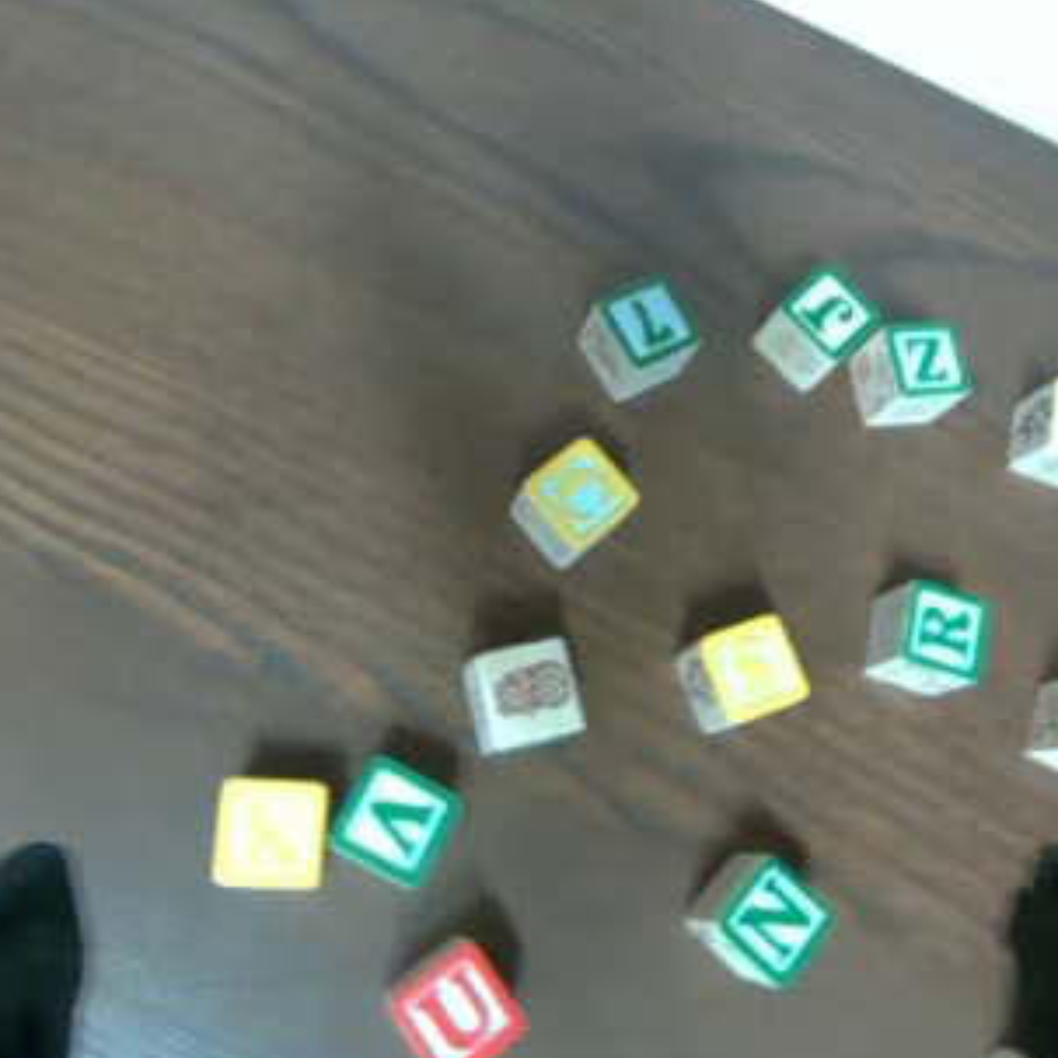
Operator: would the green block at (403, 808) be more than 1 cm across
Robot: yes
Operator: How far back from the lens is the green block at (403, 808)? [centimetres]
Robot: 34.2
